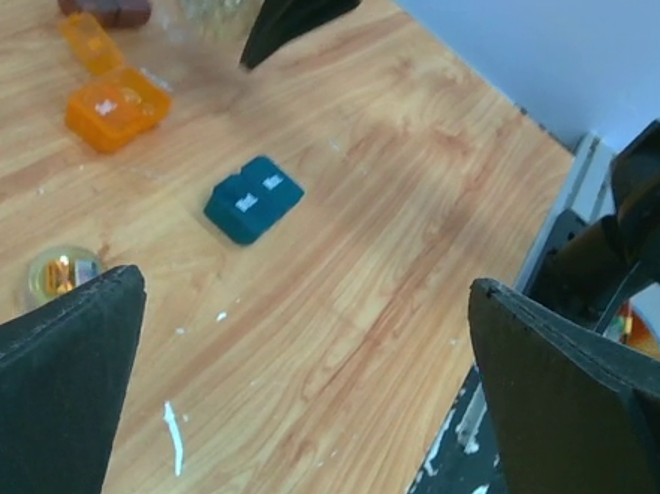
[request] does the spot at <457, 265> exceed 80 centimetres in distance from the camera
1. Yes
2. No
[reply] 2
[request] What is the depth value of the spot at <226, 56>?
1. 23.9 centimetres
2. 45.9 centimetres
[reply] 2
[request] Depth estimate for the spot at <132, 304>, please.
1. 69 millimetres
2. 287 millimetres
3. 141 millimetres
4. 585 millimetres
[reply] 3
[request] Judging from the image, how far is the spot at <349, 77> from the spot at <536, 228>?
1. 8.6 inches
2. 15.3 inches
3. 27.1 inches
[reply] 1
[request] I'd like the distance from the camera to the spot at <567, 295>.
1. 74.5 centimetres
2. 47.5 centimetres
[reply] 2
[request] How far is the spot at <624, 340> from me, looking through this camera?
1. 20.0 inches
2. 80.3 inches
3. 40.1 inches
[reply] 1
